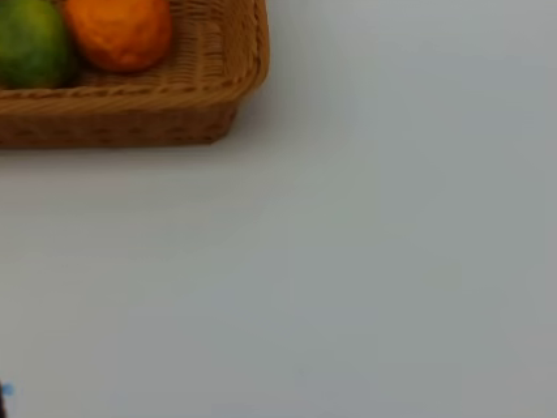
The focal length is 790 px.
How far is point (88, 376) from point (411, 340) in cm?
17.3

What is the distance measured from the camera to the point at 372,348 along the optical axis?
0.430 meters

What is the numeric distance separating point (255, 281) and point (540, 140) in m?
0.225

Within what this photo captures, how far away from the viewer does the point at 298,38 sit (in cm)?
61.2

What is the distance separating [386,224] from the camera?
48.9 centimetres

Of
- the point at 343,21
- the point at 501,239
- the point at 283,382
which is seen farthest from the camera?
the point at 343,21

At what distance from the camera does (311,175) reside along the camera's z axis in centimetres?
51.5

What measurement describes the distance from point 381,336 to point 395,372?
0.023 meters

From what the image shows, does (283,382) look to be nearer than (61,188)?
Yes

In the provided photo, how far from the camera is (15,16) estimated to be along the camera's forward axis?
51.1cm

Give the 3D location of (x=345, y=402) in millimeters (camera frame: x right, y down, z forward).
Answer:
(34, 100, 409)

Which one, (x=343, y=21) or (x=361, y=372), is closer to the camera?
(x=361, y=372)

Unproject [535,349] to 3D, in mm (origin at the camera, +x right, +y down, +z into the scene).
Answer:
(139, 76, 429)

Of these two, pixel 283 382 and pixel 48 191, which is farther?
pixel 48 191

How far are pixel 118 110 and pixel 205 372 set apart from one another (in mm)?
165

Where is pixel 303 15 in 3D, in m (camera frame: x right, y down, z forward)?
(0.020, -0.154, 0.631)

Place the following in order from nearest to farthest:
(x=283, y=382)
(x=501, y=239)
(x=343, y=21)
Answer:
(x=283, y=382) → (x=501, y=239) → (x=343, y=21)

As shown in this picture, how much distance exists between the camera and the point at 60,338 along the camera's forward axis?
43.6 centimetres

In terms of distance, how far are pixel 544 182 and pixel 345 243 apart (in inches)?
5.56

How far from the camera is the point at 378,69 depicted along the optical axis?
0.587 meters

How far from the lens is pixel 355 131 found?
0.543m

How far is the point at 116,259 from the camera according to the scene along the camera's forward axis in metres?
0.471

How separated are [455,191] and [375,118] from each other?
0.083 metres
